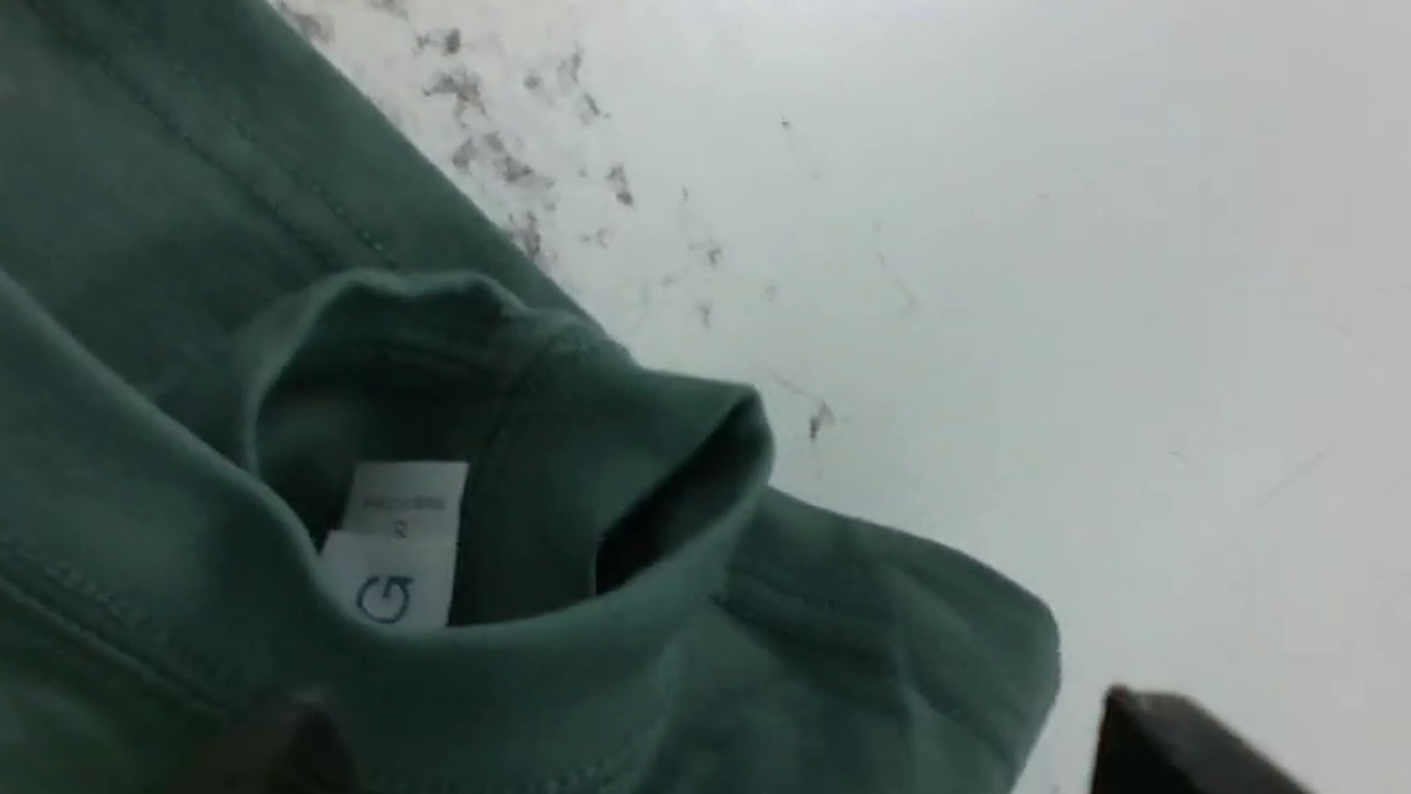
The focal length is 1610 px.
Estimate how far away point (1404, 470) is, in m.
0.372
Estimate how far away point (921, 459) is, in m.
0.294
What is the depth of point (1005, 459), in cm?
30.5
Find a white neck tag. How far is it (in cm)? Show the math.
Position in the image: (396, 542)
Edge pixels: (328, 534), (456, 549)
Span in pixels = sqrt((456 - 328)^2 + (549 - 534)^2) = 129 px
Physical span: about 1.7 cm
Distance from the camera = focal length * physical span / span in pixels = 1610 * 1.7 / 129 = 21.2 cm
